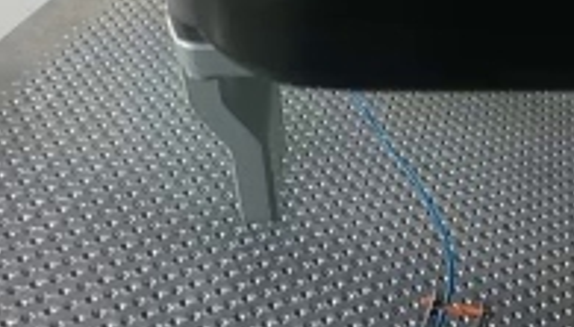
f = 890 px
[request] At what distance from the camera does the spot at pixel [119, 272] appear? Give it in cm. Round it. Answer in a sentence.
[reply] In camera coordinates, the spot at pixel [119, 272] has a depth of 66 cm.
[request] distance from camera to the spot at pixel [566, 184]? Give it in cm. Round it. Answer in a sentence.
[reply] Along the camera's viewing axis, the spot at pixel [566, 184] is 84 cm out.
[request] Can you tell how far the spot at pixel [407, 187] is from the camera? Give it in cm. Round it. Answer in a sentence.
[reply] In this image, the depth of the spot at pixel [407, 187] is roughly 80 cm.
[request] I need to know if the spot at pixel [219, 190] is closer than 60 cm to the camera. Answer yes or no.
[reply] No.
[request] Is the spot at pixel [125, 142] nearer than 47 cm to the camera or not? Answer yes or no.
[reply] No.
